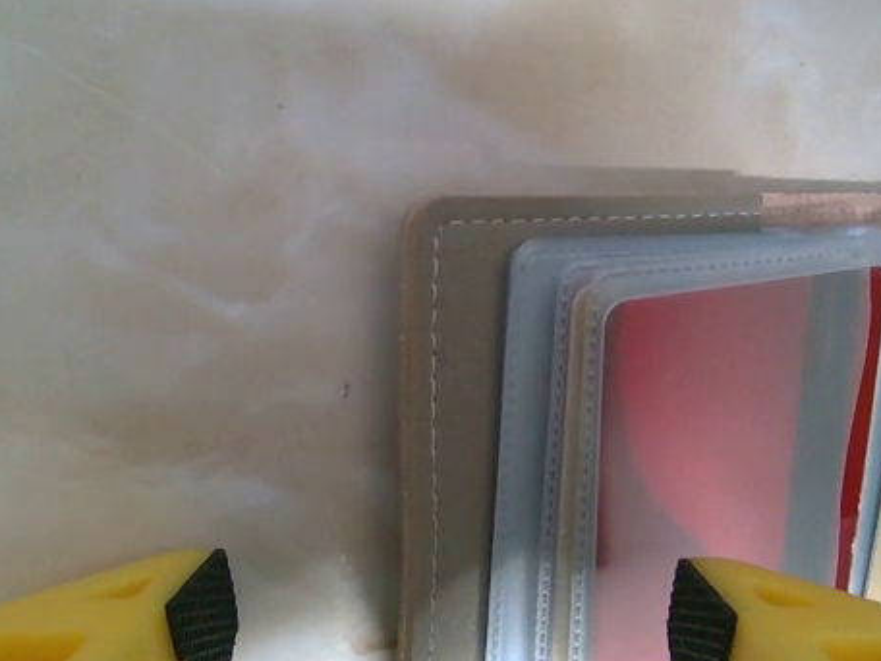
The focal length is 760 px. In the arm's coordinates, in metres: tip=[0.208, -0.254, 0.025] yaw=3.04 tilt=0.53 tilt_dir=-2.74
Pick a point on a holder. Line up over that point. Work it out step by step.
Holder: pixel (464, 462)
Where the gripper would land: (421, 557)
Error right in the picture ≈ 0.006 m
Error up in the picture ≈ 0.013 m
Picture right, in the arm's axes = (cos(yaw), sin(yaw)) = (cos(3.04), sin(3.04)) = (-0.995, 0.101)
Picture up, in the arm's axes = (-sin(yaw), cos(yaw)) = (-0.101, -0.995)
Move = error right * picture right + error up * picture up = 0.006 * (-0.995, 0.101) + 0.013 * (-0.101, -0.995) = (-0.007, -0.012) m
Goal = tip + move = (0.208, -0.254) + (-0.007, -0.012) = (0.201, -0.266) m
Length of the move = sqrt((-0.007)^2 + (-0.012)^2) = 0.014 m
Already lined up (within 0.02 m)? 0.014 < 0.02, so yes
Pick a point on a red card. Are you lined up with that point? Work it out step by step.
Red card: pixel (711, 426)
Where the gripper would land: (421, 557)
Error right in the picture ≈ 0.041 m
Error up in the picture ≈ 0.015 m
Picture right, in the arm's axes = (cos(yaw), sin(yaw)) = (cos(3.04), sin(3.04)) = (-0.995, 0.101)
Picture up, in the arm's axes = (-sin(yaw), cos(yaw)) = (-0.101, -0.995)
Move = error right * picture right + error up * picture up = 0.041 * (-0.995, 0.101) + 0.015 * (-0.101, -0.995) = (-0.042, -0.011) m
Goal = tip + move = (0.208, -0.254) + (-0.042, -0.011) = (0.166, -0.265) m
Length of the move = sqrt((-0.042)^2 + (-0.011)^2) = 0.043 m
Lined up (within 0.02 m)? 0.043 >= 0.02, so no
